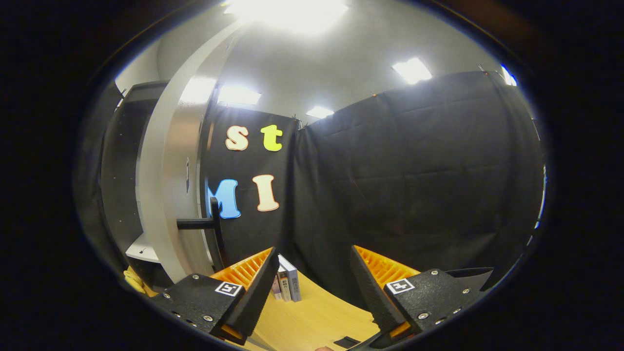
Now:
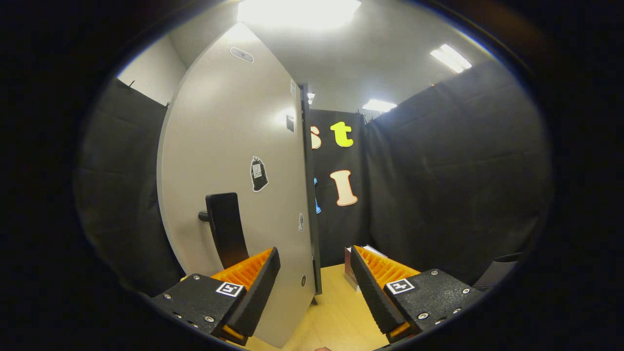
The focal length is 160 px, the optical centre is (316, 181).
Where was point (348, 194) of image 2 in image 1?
[269, 199]
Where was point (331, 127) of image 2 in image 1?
[262, 130]
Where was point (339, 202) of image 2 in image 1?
[260, 207]
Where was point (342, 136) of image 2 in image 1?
[271, 140]
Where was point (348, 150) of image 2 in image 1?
[275, 154]
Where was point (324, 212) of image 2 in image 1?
[244, 216]
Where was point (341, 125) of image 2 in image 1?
[272, 128]
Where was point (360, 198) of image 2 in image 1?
[282, 204]
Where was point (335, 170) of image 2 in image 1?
[258, 174]
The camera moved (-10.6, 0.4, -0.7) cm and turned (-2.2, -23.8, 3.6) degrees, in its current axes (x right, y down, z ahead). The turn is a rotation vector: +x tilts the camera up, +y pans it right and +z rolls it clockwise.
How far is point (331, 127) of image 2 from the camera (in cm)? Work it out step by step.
Same point in image 1: (262, 130)
Lens distortion: too large to triangulate
Depth by eye ≈ 184.8 cm
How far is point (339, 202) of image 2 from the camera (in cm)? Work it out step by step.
Same point in image 1: (260, 207)
Lens distortion: small
With the camera's turn undone = (260, 207) rotated by (2.2, 23.8, -3.6) degrees = (330, 201)
Parallax in x = 330 - 339 = -9 px, too small to triangulate
Depth by eye ≈ 148.7 cm
